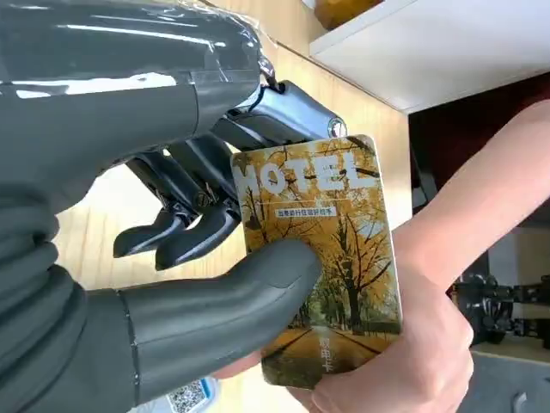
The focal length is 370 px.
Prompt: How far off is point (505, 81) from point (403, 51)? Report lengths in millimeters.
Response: About 142 mm

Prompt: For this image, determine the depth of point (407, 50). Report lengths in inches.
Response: About 13 in

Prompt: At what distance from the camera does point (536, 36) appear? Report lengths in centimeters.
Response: About 31 cm

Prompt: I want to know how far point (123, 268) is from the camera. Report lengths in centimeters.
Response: About 23 cm

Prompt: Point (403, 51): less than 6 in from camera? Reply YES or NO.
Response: NO

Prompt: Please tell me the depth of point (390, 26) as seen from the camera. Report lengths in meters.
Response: About 0.31 m

